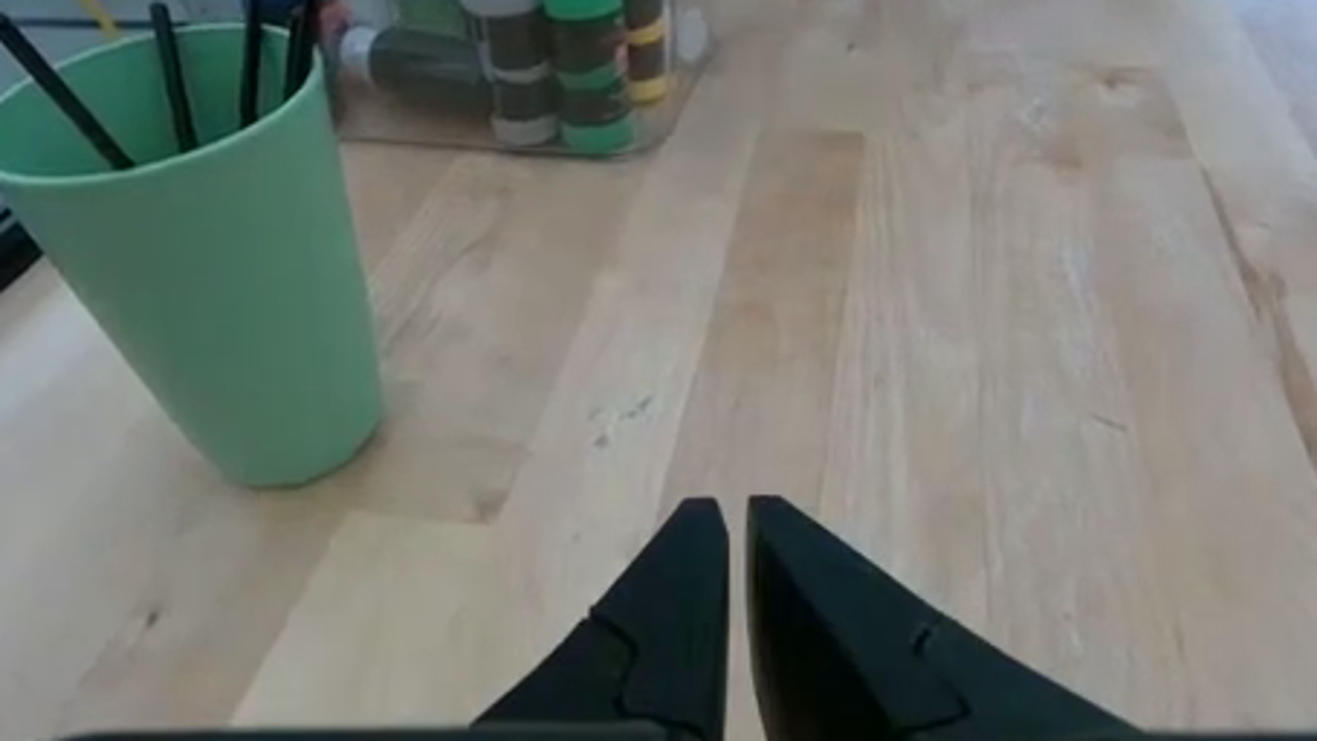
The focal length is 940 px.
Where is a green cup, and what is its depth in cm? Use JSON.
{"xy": [201, 270], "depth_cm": 22.7}
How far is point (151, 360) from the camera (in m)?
0.25
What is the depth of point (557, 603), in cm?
25.5
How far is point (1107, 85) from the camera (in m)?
0.45
